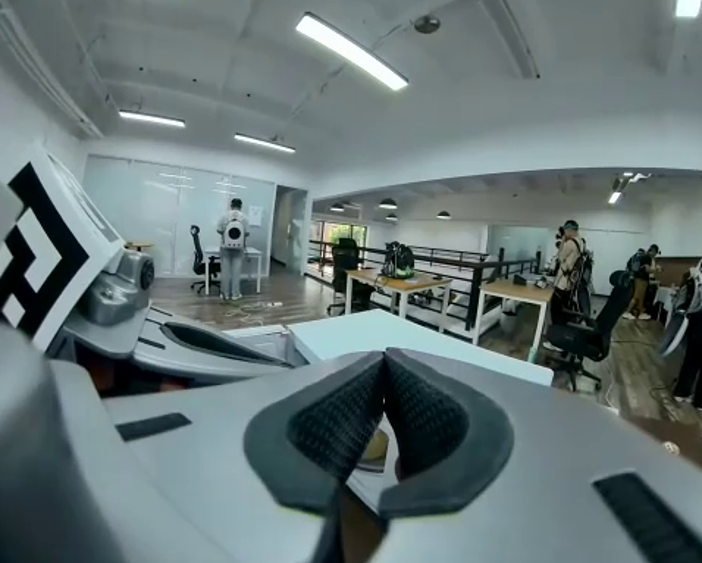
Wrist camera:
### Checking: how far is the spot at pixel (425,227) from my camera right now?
4.86 m

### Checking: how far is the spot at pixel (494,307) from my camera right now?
3.07 m

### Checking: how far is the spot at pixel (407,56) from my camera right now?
1.83 m

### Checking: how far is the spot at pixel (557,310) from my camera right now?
1.86 m

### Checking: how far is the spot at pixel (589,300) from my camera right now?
1.77 m

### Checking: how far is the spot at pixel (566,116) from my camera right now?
1.28 m

